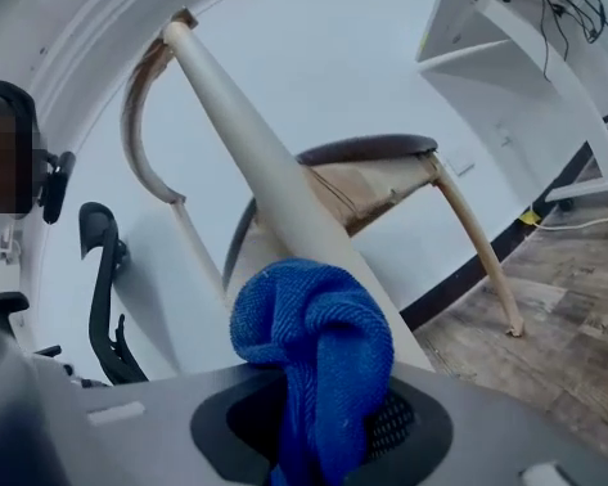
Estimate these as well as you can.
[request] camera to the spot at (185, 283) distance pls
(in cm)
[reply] Maybe 71.3 cm.
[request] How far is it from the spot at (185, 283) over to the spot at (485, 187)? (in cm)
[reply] Around 113.8 cm, point to point.
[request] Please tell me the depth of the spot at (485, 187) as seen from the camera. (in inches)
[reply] 18.9 in from the camera.
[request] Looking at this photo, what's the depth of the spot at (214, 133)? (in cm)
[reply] About 70.3 cm from the camera.
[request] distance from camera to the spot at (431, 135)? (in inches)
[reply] It's roughly 20.8 in from the lens.
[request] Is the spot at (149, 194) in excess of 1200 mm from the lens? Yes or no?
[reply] No
